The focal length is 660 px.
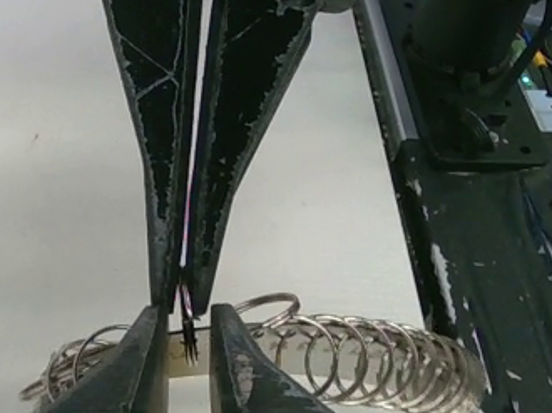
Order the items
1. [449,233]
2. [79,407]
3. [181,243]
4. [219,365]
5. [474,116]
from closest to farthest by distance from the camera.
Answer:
[79,407], [219,365], [181,243], [449,233], [474,116]

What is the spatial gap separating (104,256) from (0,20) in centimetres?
21.4

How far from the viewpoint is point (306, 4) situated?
4.16 inches

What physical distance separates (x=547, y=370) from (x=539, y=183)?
11.7 cm

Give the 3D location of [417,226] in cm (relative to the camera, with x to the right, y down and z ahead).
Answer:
(7.6, 1.1, 36.7)

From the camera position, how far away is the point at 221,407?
0.086 m

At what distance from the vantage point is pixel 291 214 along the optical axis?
0.357m

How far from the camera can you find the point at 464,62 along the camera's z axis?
417 millimetres

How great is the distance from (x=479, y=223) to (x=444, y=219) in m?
0.019

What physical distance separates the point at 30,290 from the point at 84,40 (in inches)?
7.69

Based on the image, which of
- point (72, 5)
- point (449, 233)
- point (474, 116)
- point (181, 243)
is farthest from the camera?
point (72, 5)

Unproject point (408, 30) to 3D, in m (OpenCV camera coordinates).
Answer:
(0.086, -0.115, 0.447)

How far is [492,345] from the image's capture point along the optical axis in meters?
0.318

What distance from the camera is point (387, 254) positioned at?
1.140ft

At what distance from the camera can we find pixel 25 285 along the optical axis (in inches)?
12.08

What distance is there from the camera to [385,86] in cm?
43.3

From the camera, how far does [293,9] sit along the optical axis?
0.348ft

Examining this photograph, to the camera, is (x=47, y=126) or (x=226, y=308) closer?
(x=226, y=308)

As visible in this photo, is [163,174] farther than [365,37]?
No

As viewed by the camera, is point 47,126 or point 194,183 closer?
point 194,183

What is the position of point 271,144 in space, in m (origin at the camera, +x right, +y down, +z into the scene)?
(-0.003, -0.036, 0.388)

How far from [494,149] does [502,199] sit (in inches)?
1.24

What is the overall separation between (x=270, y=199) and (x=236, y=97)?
0.247m
